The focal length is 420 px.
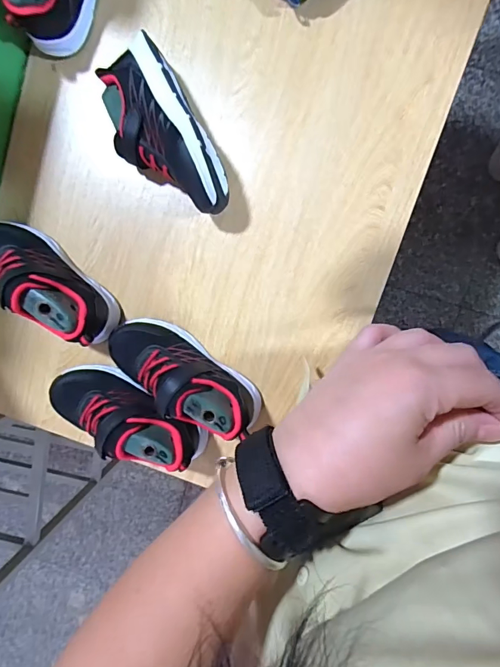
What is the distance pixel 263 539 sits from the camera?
0.214 meters

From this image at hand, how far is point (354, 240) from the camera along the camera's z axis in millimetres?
470

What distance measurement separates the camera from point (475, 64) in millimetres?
1089

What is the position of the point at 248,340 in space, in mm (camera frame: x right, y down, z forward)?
(-2, 9, 499)

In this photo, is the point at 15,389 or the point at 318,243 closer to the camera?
the point at 318,243

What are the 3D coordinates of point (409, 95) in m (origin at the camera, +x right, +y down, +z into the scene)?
(0.169, -0.253, 0.446)

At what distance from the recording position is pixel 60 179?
19.72 inches

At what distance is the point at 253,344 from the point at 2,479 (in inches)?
53.47

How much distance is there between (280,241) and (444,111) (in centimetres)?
21.7

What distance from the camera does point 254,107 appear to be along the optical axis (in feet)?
1.514

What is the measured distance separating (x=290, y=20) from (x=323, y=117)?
4.15 inches

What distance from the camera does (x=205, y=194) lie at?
42.2cm

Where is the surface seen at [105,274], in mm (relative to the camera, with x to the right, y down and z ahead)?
(-175, -72, 507)

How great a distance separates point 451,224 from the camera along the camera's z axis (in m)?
1.193

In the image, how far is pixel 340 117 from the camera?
454mm

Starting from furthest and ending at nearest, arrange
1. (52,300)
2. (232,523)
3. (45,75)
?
(45,75), (52,300), (232,523)

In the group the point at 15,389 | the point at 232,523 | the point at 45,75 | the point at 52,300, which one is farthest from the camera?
the point at 15,389

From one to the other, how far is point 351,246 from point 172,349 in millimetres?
232

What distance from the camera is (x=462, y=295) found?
3.940ft

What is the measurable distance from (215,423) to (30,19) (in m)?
0.451

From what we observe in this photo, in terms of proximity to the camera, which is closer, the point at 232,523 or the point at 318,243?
the point at 232,523

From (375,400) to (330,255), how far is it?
0.291 m
